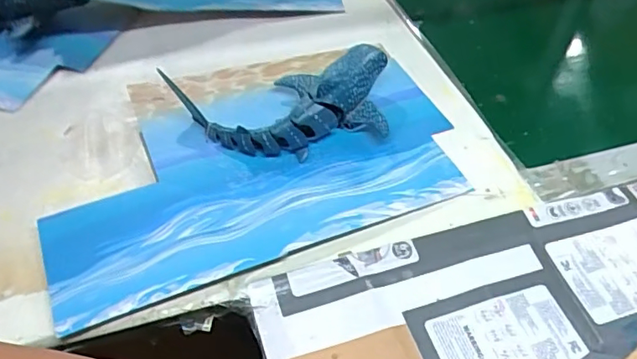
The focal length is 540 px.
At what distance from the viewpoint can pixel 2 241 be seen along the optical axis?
530mm

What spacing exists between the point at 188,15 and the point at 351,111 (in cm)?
35.7

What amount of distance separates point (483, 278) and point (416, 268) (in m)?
0.064

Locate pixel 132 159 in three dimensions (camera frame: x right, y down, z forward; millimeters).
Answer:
(-210, -22, 610)

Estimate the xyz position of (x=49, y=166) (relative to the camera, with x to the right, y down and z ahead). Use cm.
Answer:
(-30.1, -1.5, 60.8)

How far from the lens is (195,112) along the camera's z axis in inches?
23.97

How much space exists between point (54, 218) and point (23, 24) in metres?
0.373

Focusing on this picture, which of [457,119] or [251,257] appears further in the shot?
[457,119]

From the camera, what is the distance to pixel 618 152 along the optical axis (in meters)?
0.651

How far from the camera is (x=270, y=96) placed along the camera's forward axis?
2.185ft

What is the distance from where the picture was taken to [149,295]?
0.477 meters

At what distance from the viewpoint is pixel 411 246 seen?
0.537m

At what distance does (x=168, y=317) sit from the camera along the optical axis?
48.8 centimetres

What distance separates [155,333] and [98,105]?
1.051 feet

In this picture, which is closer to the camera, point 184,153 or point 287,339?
point 287,339

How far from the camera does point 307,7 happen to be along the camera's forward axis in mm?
849

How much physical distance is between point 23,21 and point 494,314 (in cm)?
71.8

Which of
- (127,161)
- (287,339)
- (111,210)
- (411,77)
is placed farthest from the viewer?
(411,77)

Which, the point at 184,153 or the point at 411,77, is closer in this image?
the point at 184,153

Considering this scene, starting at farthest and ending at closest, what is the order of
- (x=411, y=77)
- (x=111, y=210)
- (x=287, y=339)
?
(x=411, y=77) > (x=111, y=210) > (x=287, y=339)

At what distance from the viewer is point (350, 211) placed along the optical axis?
0.551 m

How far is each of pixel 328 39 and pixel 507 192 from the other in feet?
1.156

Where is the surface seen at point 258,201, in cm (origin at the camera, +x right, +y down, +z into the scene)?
(-6.1, 2.3, 55.3)
